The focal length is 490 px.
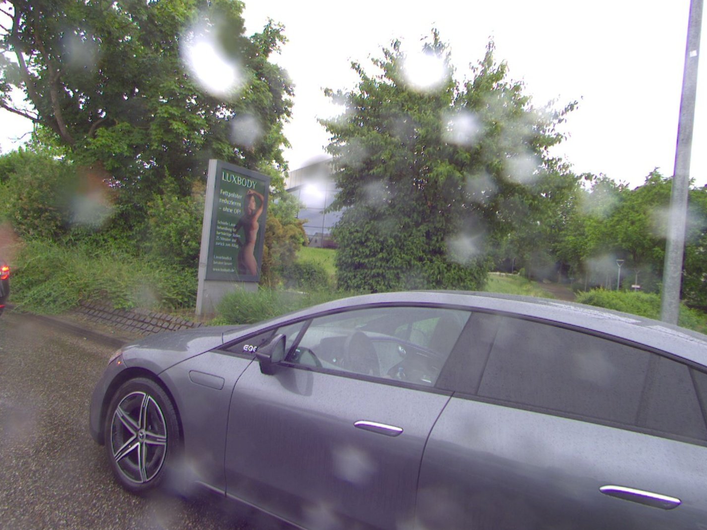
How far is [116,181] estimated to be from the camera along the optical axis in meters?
10.9

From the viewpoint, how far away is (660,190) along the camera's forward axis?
1505 inches

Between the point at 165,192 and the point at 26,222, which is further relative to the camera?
the point at 26,222

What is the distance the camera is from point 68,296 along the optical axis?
853 centimetres

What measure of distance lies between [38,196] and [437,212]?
934 centimetres

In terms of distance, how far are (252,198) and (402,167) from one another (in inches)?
115

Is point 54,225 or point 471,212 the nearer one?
point 471,212

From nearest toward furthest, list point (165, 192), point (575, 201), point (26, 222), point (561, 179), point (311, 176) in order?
point (561, 179)
point (575, 201)
point (165, 192)
point (26, 222)
point (311, 176)

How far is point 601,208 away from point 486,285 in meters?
46.6

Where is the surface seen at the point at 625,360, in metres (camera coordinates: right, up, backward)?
(1.05, -0.36, -1.94)

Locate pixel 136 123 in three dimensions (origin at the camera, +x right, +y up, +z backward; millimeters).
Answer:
(-5761, 3599, -12813)

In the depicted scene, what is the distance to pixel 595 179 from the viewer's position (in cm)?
720

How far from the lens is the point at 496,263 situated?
8.11 m

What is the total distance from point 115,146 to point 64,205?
8.31ft

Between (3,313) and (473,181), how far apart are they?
6.21m

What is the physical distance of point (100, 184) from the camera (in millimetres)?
10729

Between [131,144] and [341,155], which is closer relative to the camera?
[341,155]

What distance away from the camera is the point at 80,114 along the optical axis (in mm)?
11420

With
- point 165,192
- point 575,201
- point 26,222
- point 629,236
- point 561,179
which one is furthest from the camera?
point 629,236

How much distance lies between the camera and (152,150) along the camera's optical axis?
11490mm

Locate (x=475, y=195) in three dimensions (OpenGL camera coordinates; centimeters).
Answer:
(180, 100, -736)

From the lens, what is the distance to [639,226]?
127ft

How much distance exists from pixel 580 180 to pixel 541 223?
80cm
